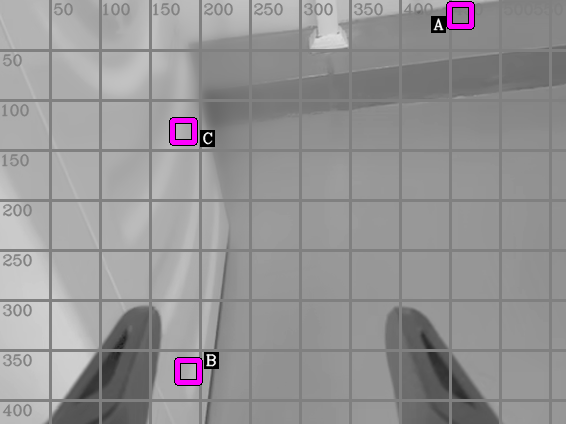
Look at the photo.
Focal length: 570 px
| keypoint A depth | 130.3 centimeters |
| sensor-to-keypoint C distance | 63.7 centimeters |
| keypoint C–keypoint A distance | 89.4 centimeters |
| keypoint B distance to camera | 54.3 centimeters |
